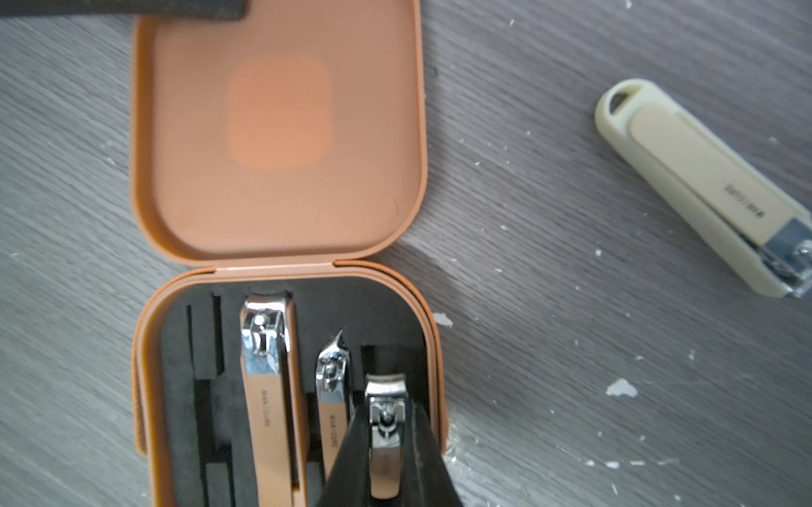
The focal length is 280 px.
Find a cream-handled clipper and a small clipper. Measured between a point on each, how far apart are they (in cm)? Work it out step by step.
Cream-handled clipper: at (266, 314), depth ≈ 9.4 cm
Small clipper: at (334, 386), depth ≈ 9.5 cm
Offset in the image plane ≈ 3.2 cm
Depth offset = 9.5 - 9.4 = 0.1 cm
Distance = sqrt(offset in the image plane^2 + depth offset^2) = sqrt(3.2^2 + 0.1^2) = 3.2 cm
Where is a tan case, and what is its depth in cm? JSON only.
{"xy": [280, 167], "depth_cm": 10.6}
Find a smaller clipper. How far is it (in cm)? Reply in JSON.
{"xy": [387, 395], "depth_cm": 8.7}
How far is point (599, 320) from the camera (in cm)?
10.7
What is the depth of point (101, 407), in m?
0.124
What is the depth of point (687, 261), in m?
0.103
